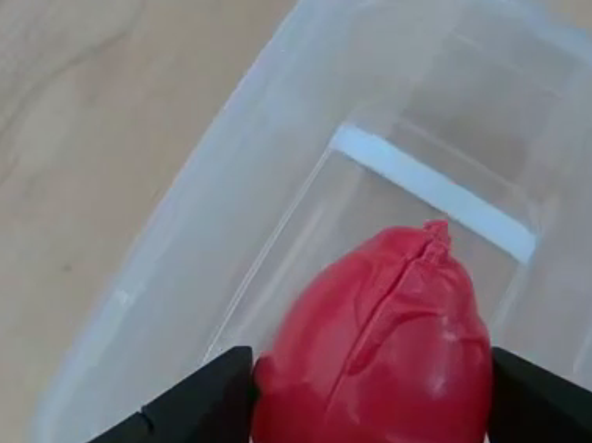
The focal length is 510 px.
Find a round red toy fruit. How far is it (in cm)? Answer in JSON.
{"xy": [373, 410], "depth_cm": 8.4}
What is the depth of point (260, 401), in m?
0.095
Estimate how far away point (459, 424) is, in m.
0.087
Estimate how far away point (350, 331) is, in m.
0.089
